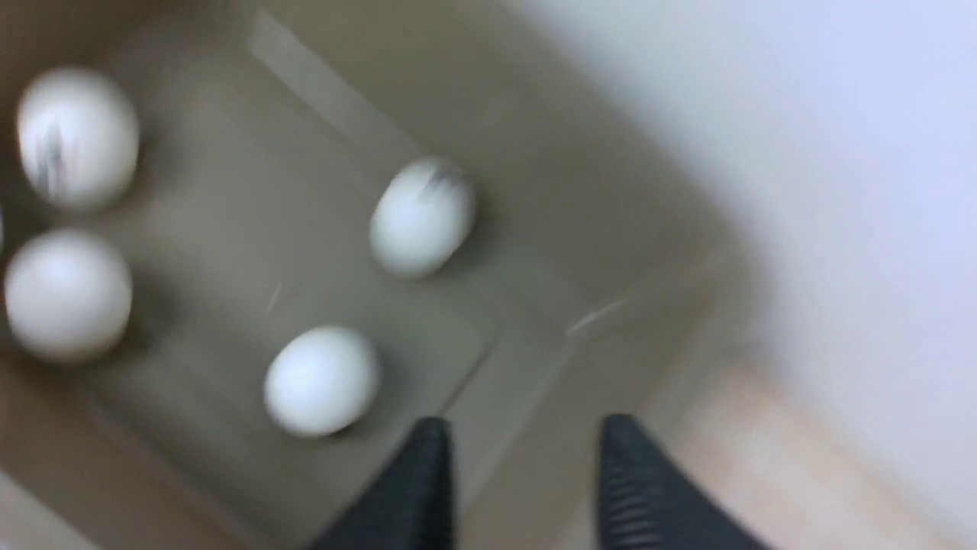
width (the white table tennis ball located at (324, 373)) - 4.9 centimeters
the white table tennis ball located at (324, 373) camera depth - 26.6 centimeters
